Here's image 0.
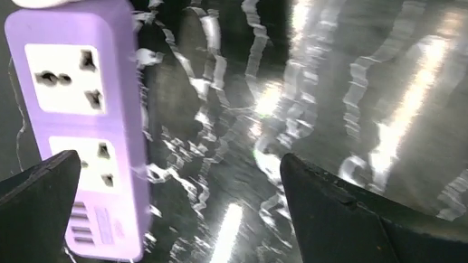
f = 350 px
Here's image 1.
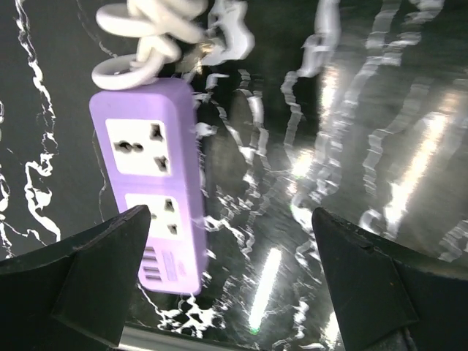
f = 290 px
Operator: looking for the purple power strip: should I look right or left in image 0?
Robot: left
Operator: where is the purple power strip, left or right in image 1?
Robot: left
